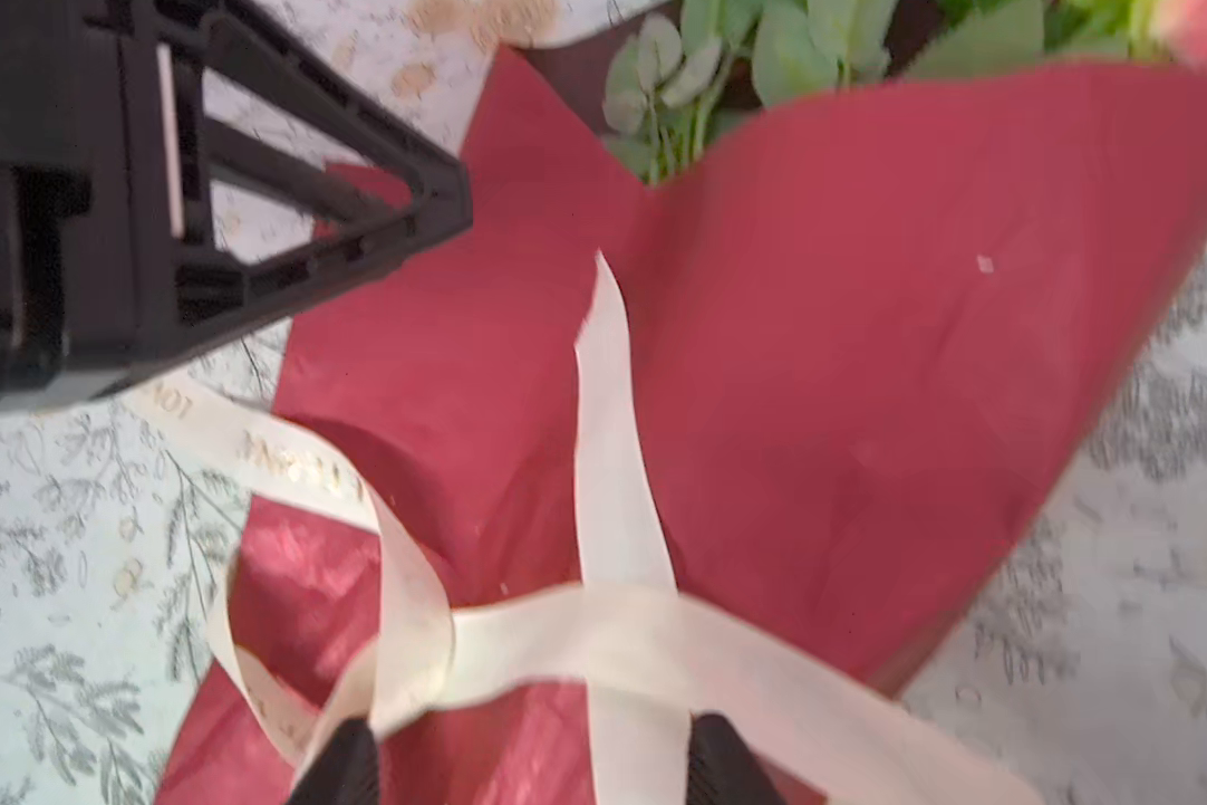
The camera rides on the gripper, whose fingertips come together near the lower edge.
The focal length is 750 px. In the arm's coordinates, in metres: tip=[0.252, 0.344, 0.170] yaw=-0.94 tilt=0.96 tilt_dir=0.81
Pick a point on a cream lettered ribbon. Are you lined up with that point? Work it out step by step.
Cream lettered ribbon: at (667, 661)
Going straight down, the gripper lands at: (623, 750)
Error right in the picture ≈ 0.013 m
Error up in the picture ≈ 0.018 m
Picture right, in the arm's axes = (cos(yaw), sin(yaw)) = (cos(-0.94), sin(-0.94)) = (0.590, -0.808)
Picture up, in the arm's axes = (-sin(yaw), cos(yaw)) = (0.808, 0.590)
Move = error right · picture right + error up · picture up = 0.013 · (0.590, -0.808) + 0.018 · (0.808, 0.590) = (0.022, 0.000) m
Goal = tip + move = (0.252, 0.344) + (0.022, 0.000) = (0.274, 0.344) m
Distance to move = √(0.022² + 0.000²) = 0.022 m
Lined up (within 0.02 m)? 0.022 ≥ 0.02, so no
